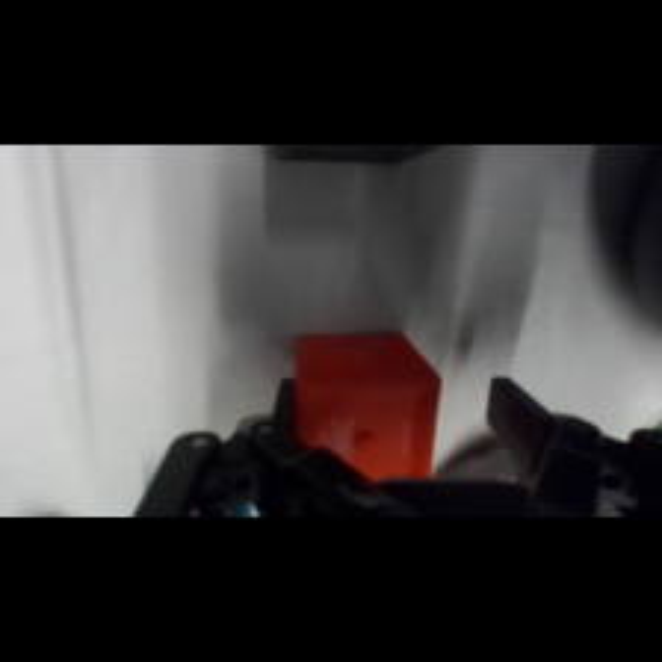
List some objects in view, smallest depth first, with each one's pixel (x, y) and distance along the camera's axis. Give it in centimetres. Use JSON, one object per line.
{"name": "red cube", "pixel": [370, 400], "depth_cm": 12.5}
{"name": "black round object", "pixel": [628, 178], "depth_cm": 16.0}

